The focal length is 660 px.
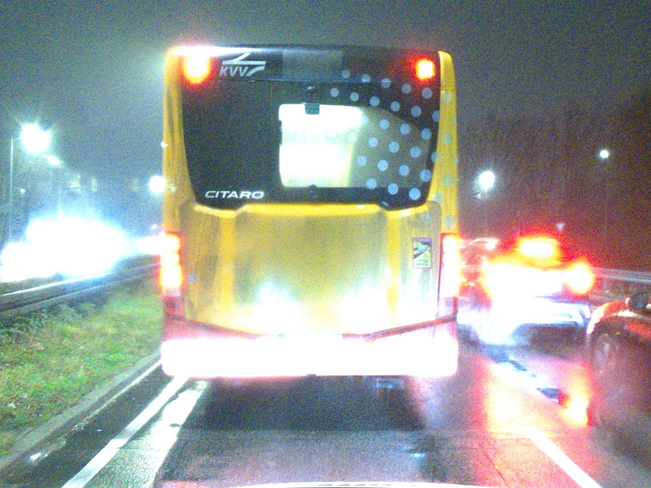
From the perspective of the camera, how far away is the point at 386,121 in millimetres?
5339

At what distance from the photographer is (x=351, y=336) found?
17.7 feet

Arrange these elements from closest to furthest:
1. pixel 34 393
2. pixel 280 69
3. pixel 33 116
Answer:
1. pixel 280 69
2. pixel 34 393
3. pixel 33 116

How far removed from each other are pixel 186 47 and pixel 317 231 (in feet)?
5.89

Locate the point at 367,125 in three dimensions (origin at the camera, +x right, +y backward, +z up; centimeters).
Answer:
(34, -535, 92)

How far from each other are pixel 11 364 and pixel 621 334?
20.5 ft

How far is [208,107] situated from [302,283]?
5.13 feet

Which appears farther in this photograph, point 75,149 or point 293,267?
point 75,149

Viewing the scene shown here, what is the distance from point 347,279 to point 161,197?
1.62 metres

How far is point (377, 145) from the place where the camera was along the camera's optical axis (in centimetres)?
537

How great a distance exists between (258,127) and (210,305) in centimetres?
144

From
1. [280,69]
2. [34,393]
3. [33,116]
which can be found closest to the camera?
[280,69]

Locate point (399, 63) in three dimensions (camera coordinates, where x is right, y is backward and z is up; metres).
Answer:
(0.61, -5.36, 1.41)

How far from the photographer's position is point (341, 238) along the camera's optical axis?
17.5 feet

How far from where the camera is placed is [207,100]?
536 cm

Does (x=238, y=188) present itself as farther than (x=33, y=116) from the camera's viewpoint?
No

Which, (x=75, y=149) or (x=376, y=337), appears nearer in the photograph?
(x=376, y=337)

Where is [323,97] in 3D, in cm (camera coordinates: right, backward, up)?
(-2, -531, 113)

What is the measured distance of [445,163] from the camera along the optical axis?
538 centimetres

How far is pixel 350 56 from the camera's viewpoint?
17.8ft

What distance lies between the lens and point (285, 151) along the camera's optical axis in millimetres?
5330

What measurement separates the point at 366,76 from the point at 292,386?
2.48 m

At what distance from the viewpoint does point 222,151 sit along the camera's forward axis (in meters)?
5.32
